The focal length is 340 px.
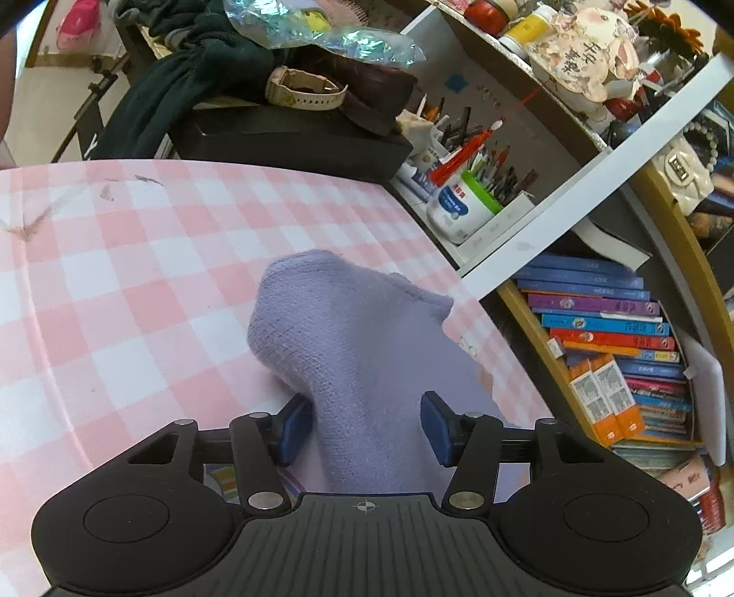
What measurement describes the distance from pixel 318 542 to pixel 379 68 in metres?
0.440

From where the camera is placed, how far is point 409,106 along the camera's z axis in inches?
23.19

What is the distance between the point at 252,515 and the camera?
5.3 centimetres

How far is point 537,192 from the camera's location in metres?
0.579

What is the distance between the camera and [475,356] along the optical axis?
0.353m

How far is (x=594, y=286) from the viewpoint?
1.497 ft

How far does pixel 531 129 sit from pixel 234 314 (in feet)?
2.302

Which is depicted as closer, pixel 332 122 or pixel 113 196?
pixel 113 196

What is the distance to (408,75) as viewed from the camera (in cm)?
34.2

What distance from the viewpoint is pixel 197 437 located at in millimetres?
83

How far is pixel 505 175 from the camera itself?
0.595 meters

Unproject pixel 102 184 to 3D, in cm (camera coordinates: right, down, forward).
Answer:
(-15.3, -7.7, 14.4)

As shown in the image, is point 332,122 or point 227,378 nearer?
point 227,378

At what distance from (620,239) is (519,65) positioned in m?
0.306

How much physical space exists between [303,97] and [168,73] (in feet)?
0.490

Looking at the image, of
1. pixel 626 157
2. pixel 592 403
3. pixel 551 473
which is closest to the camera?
pixel 551 473

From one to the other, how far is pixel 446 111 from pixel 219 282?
0.624 metres

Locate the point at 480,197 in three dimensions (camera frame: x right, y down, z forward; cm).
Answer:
(17.4, -18.4, 48.7)

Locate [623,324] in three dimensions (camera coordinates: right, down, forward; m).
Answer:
(0.409, 0.011, 0.440)

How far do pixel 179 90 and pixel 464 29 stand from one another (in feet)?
1.665

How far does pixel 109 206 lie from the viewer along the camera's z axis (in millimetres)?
142

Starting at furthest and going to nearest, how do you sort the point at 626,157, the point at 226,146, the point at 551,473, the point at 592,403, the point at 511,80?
the point at 511,80
the point at 592,403
the point at 626,157
the point at 226,146
the point at 551,473

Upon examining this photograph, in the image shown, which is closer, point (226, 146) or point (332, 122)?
point (226, 146)
